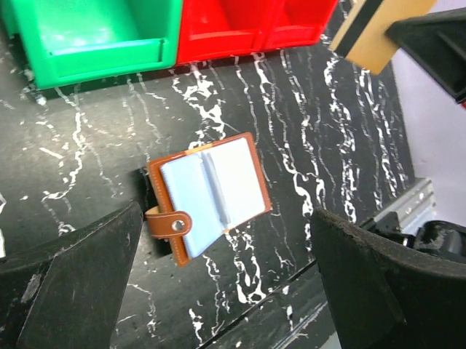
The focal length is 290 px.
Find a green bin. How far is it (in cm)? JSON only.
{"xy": [76, 40], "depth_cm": 25.1}
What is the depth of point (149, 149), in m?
0.288
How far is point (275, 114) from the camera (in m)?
0.394
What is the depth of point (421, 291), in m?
0.064
